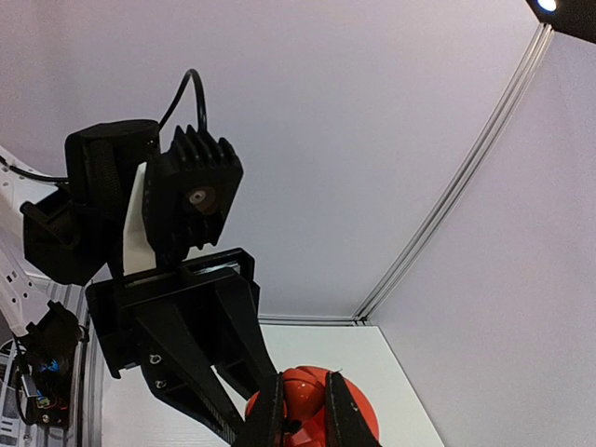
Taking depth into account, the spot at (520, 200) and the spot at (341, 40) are 19.3 inches apart.
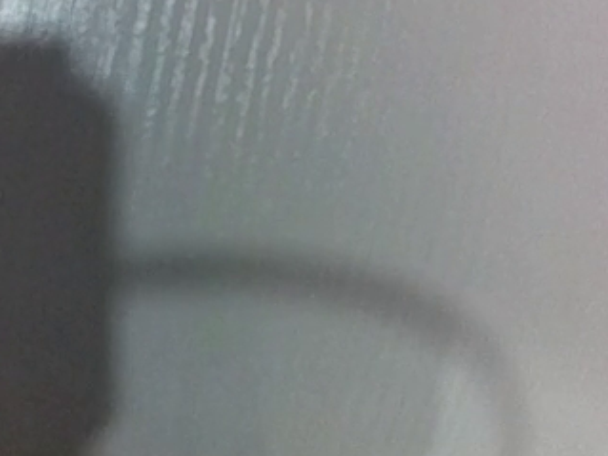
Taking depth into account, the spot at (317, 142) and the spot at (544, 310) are 2.6 inches apart.
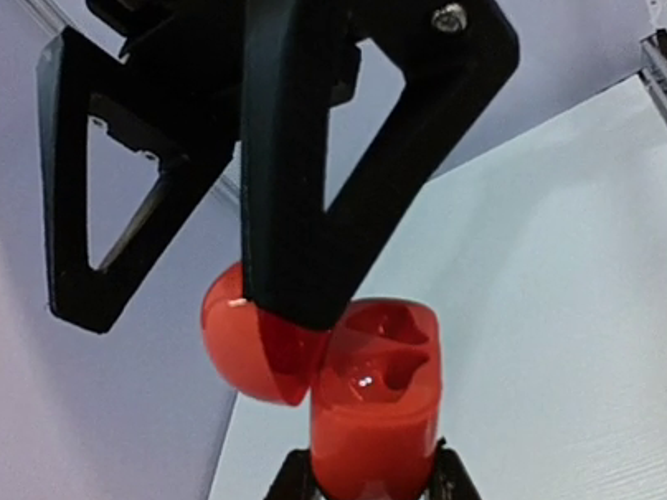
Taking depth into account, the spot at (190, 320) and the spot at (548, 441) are 22.5 inches apart.
